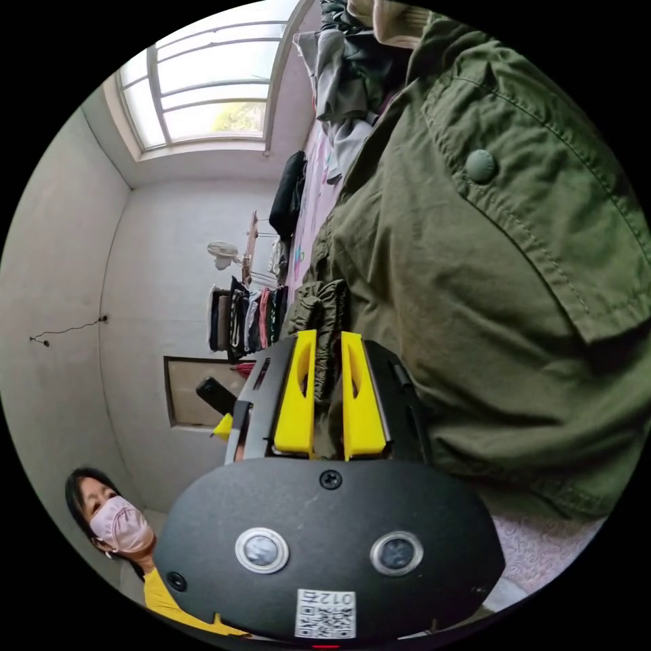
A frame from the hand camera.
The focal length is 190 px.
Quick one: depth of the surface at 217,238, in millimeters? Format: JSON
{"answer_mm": 1963}
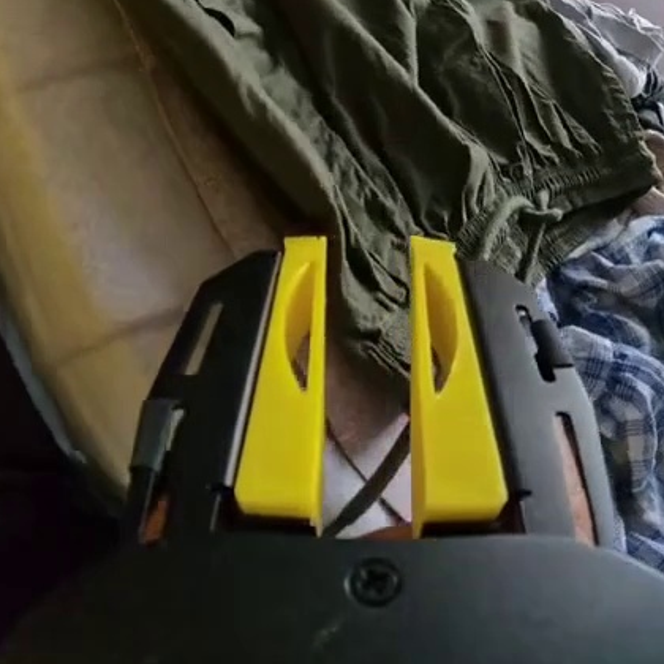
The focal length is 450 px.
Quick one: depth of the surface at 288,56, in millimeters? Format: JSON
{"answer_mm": 197}
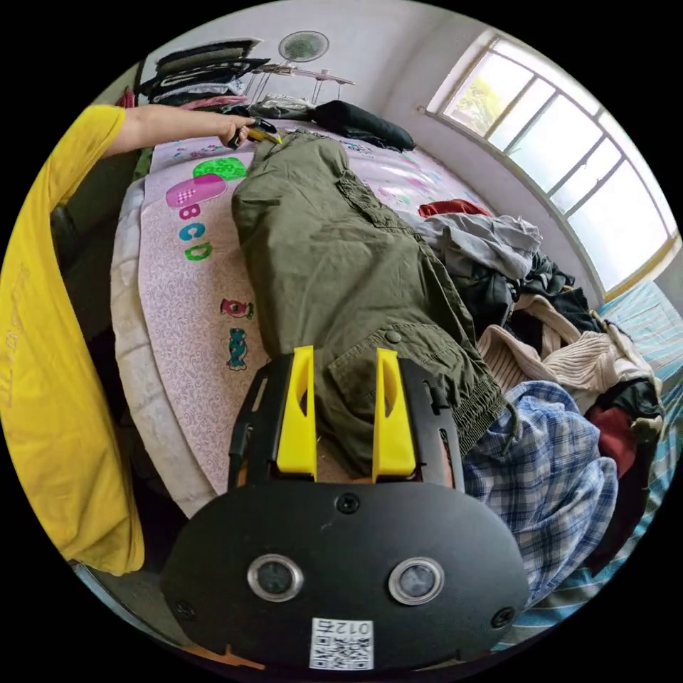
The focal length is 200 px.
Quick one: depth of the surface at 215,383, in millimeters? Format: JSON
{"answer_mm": 175}
